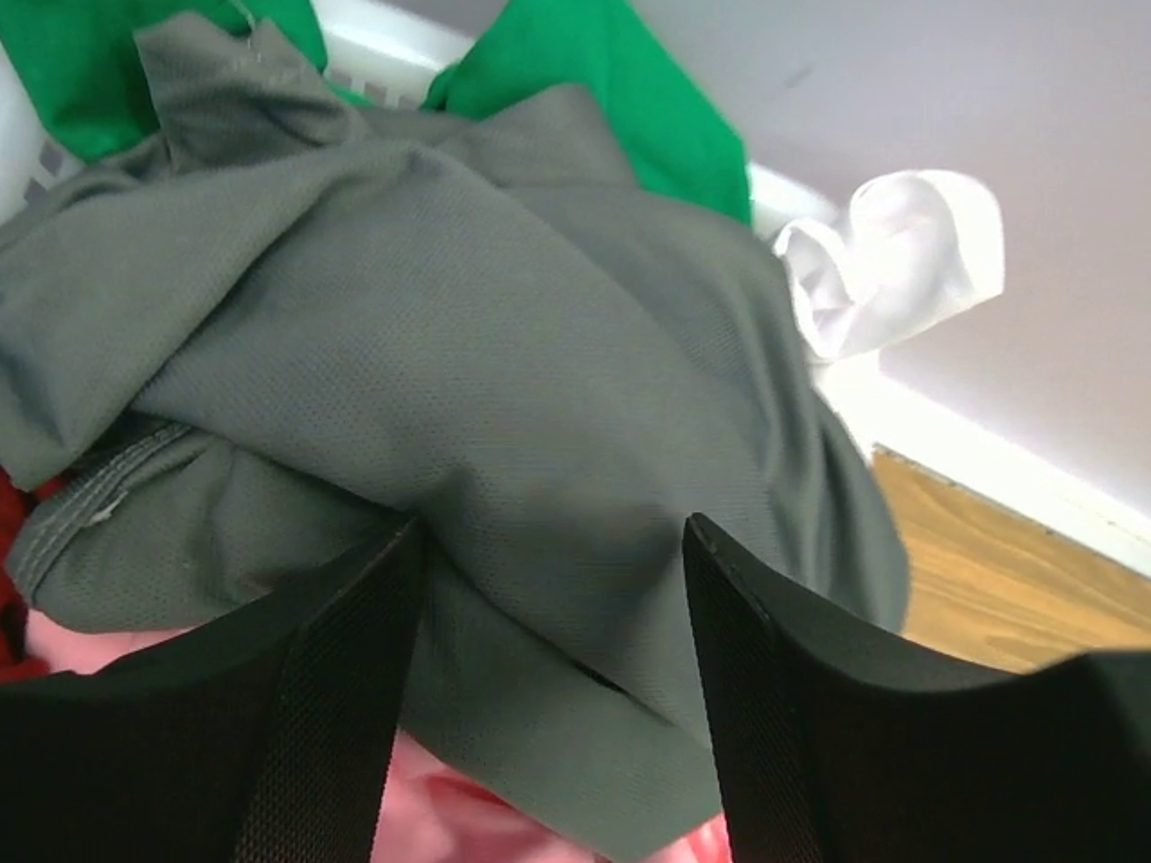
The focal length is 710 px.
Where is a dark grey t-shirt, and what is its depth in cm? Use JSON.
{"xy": [486, 360], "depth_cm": 13.6}
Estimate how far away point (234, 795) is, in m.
0.067
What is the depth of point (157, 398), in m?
0.141
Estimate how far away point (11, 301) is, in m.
0.146
